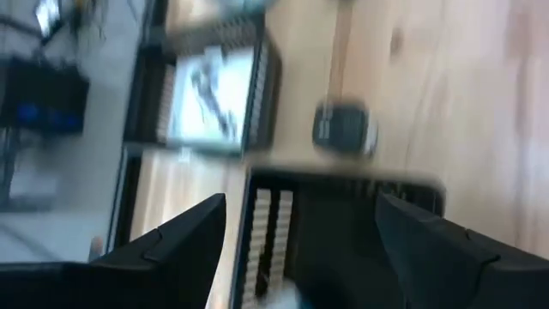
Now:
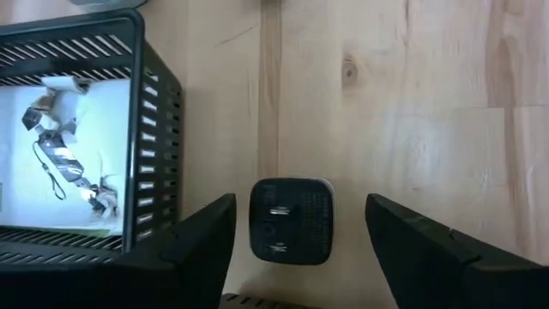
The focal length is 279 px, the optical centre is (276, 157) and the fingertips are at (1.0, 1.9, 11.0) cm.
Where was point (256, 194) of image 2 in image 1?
[319, 113]
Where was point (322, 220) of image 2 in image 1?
[358, 127]
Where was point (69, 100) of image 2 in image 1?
[217, 61]
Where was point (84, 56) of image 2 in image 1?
[228, 35]
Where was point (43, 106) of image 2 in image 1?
[202, 67]
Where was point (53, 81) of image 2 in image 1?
[210, 48]
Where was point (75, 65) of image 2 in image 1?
[222, 40]
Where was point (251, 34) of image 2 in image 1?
[330, 23]
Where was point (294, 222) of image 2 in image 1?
[340, 129]
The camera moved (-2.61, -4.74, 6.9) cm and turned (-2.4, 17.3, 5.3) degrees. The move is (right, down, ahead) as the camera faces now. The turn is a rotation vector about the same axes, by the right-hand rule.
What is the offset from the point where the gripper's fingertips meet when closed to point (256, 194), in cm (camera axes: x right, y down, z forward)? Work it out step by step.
Same point in image 1: (319, 113)
Lens distortion: small
Corrected for the turn = (319, 113) rotated by (2.4, -17.3, -5.3) degrees = (229, 101)
Disparity in y = 101 − 194 = -93 px
Pixels from centre = 101 − 157 = -56 px
Depth = (focal length × move down − pixels from centre × move ahead) / disparity = (279 × (-4.74) − (-56) × 6.9) / (-93) = (-1322.46 − (-386.4)) / (-93) = -936.06 / (-93) = 10.1 cm
Right of the camera = (x − centre x) × depth / focal length = (256 − 276) × 10.1 / 279 = -0.7 cm
Down from the camera = (y − centre y) × depth / focal length = (194 − 157) × 10.1 / 279 = 1.3 cm
Offset = (right, down, depth) − fingertips = (-0.7, 1.3, 10.1) − (1.0, 1.9, 11.0) = (-1.7, -0.6, -0.9) cm
Between the fingers? yes
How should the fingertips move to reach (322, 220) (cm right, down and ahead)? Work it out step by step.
Same point in image 1: (358, 127)
Lens distortion: small
Corrected for the turn = (358, 127) rotated by (2.4, -17.3, -5.3) degrees = (268, 113)
Disparity in y = 113 − 220 = -107 px
Pixels from centre = 113 − 157 = -44 px
Depth = (focal length × move down − pixels from centre × move ahead) / disparity = (279 × (-4.74) − (-44) × 6.9) / (-107) = (-1322.46 − (-303.6)) / (-107) = -1018.86 / (-107) = 9.5 cm
Right of the camera = (x − centre x) × depth / focal length = (322 − 276) × 9.5 / 279 = 1.6 cm
Down from the camera = (y − centre y) × depth / focal length = (220 − 157) × 9.5 / 279 = 2.1 cm
Offset = (right, down, depth) − fingertips = (1.6, 2.1, 9.5) − (1.0, 1.9, 11.0) = (0.6, 0.2, -1.5) cm
Between the fingers? yes
